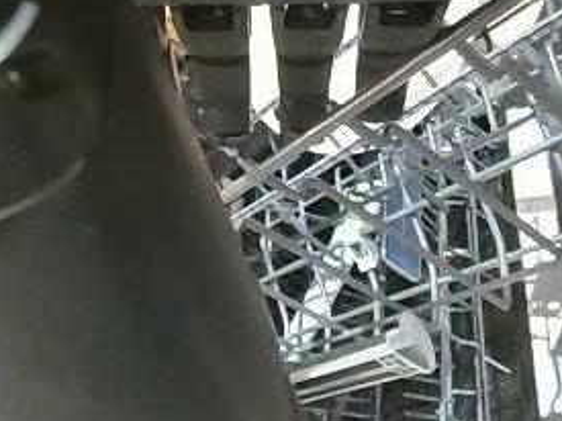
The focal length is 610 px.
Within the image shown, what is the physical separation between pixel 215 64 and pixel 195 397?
0.335 ft

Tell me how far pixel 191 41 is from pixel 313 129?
0.148 feet

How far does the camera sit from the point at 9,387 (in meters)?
0.059

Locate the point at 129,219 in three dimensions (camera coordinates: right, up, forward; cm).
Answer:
(-1.4, -0.1, 5.6)

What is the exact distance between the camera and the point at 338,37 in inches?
6.21

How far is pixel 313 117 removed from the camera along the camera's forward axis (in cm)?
17.7

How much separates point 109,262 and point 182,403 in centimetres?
1.9

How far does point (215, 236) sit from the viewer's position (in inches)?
2.59

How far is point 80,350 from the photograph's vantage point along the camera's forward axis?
5.8 centimetres

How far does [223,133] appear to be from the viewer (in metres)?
0.176

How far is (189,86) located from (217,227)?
0.316ft

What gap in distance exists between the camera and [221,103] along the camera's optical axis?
0.164 m

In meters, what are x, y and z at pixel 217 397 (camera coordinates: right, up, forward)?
(-0.007, -0.021, 0.068)

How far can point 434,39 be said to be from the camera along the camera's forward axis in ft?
0.468
